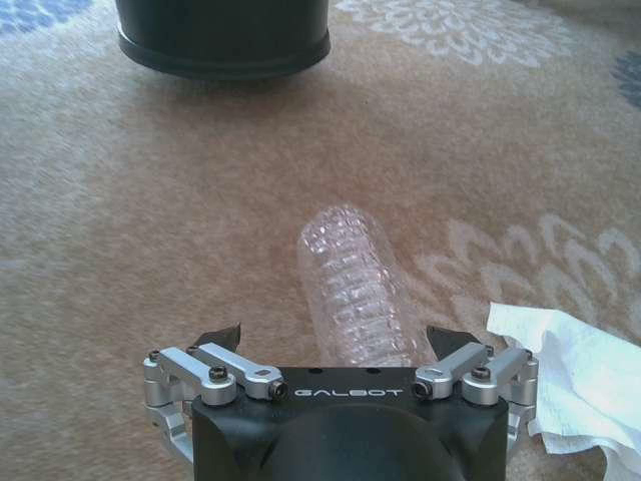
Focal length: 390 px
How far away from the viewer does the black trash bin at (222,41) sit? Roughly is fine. It's about 14 in away.
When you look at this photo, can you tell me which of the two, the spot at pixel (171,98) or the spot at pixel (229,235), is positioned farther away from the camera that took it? The spot at pixel (171,98), it's more distant.
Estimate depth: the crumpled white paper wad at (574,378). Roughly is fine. It's about 9 in away.
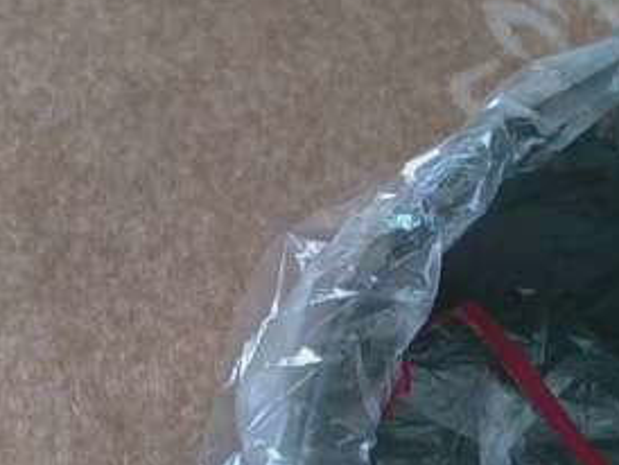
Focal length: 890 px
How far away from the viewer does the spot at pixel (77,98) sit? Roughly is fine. It's about 19 in away.
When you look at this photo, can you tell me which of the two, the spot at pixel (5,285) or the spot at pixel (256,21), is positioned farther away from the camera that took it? The spot at pixel (256,21), it's more distant.
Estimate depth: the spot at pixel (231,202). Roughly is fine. It's about 19 in away.
